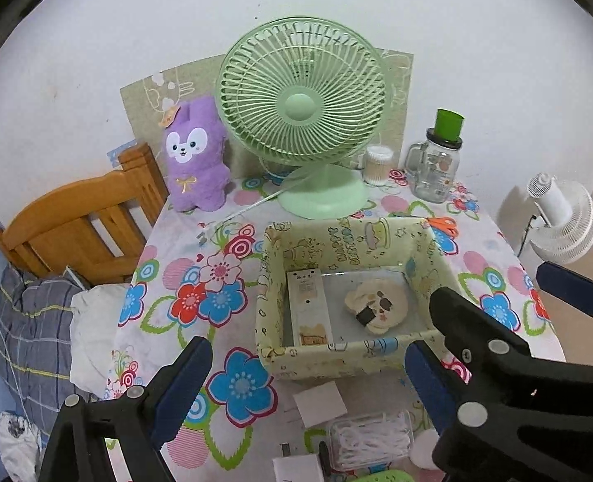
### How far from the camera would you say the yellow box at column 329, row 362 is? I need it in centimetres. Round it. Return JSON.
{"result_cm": 19}

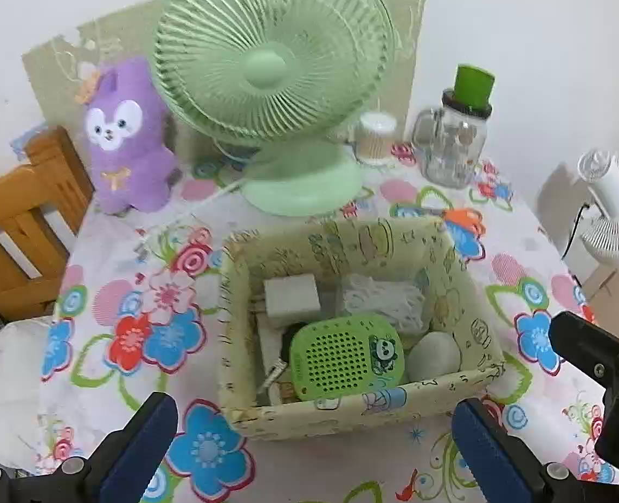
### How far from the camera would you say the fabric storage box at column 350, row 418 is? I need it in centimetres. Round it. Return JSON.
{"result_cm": 19}

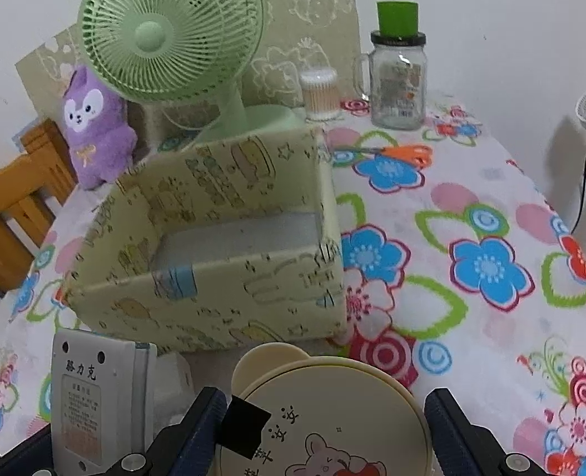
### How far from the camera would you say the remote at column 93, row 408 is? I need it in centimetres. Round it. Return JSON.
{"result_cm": 9}

